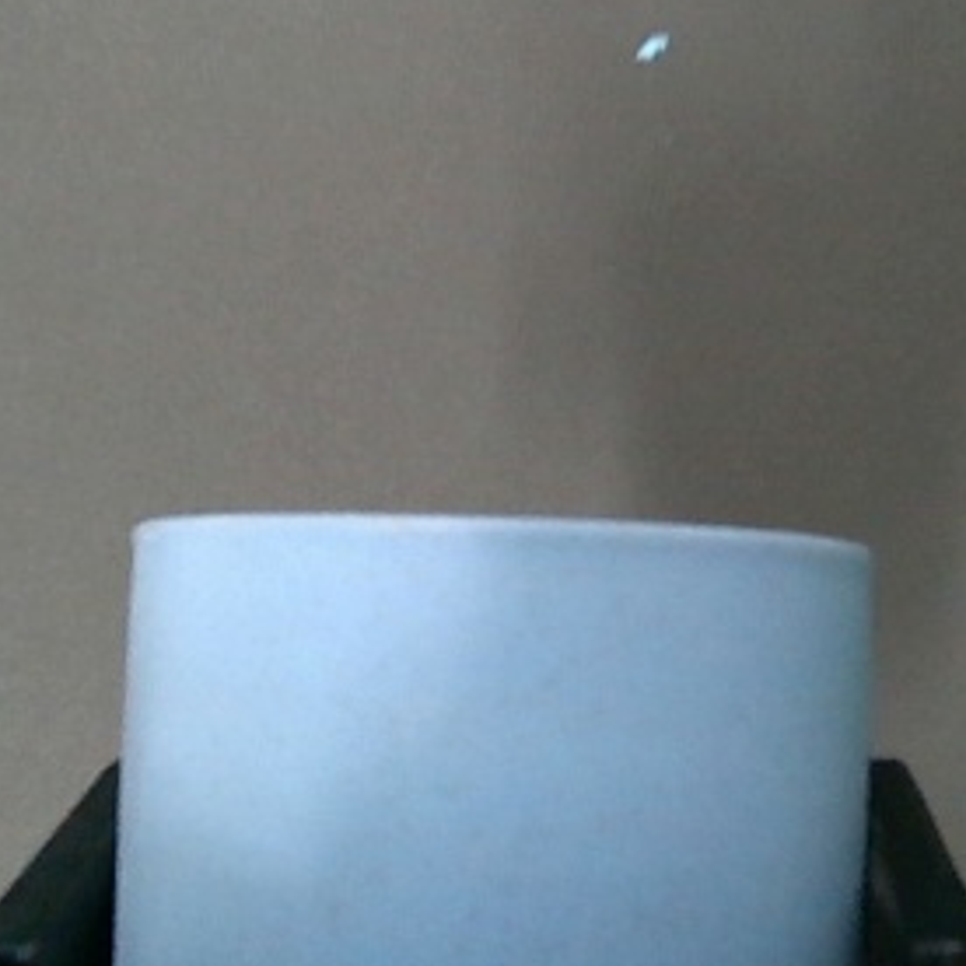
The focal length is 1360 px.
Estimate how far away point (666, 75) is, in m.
0.302
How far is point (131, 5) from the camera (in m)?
0.299
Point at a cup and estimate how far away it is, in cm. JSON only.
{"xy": [495, 810], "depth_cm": 10.5}
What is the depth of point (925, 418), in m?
0.301
